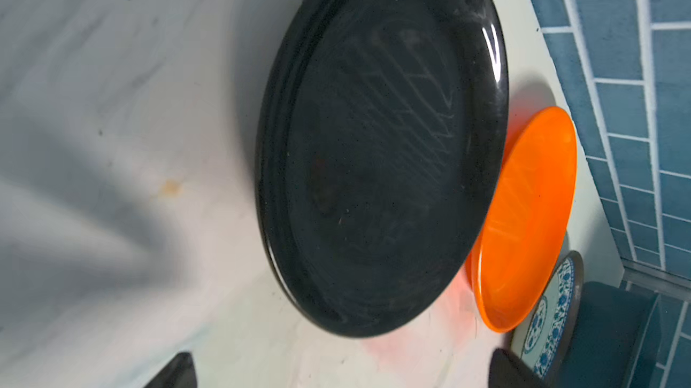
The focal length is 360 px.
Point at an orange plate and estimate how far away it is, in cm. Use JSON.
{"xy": [516, 250], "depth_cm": 27.3}
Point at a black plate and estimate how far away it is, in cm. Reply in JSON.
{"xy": [384, 123], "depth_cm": 14.8}
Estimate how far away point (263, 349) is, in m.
0.14
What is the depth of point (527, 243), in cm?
27.9
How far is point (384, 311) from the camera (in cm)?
15.8
